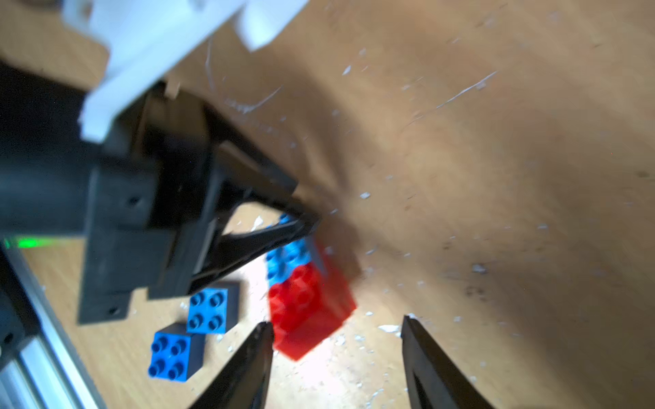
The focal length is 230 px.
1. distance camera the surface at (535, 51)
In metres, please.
0.19 metres
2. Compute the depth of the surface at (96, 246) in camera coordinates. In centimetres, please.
7 centimetres
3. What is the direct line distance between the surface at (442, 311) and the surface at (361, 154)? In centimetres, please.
13 centimetres
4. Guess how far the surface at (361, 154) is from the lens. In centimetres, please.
20 centimetres
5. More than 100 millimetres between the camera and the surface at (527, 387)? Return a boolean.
true
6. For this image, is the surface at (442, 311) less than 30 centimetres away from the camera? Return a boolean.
true
